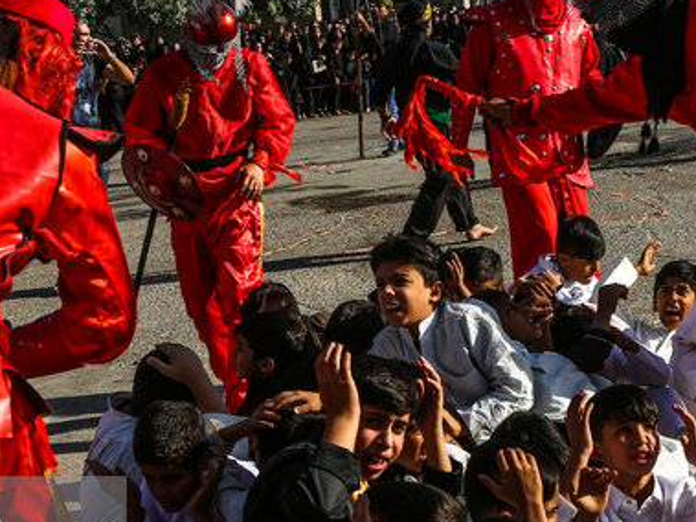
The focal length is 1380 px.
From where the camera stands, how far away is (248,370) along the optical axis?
5016 mm

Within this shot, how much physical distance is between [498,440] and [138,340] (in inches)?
194

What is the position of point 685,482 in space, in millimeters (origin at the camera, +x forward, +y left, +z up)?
(4087, -1005, -657)

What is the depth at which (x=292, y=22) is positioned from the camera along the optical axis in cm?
2697

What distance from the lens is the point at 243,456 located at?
4718 mm

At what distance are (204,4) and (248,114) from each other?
603 millimetres

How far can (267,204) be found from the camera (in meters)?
13.6

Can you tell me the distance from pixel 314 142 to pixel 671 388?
14297mm

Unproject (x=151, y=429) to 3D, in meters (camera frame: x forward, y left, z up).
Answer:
(4.18, 0.59, -0.50)

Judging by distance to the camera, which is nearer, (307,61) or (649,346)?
(649,346)

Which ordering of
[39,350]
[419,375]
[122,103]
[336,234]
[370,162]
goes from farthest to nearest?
1. [122,103]
2. [370,162]
3. [336,234]
4. [419,375]
5. [39,350]

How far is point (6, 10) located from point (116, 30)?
26.5 metres

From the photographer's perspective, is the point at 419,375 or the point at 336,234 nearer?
the point at 419,375

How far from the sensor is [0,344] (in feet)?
9.50

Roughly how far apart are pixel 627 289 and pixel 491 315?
3.29ft

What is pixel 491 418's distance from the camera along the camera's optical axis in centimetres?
494

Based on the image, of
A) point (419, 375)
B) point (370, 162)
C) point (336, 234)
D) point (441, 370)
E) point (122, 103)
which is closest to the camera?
point (419, 375)

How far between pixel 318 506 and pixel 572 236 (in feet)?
11.3

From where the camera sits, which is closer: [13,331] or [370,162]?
[13,331]

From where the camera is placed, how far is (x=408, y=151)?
934cm

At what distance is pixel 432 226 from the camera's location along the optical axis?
997cm

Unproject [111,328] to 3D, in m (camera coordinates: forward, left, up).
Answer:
(3.04, 0.52, -0.15)

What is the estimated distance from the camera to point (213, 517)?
432 centimetres
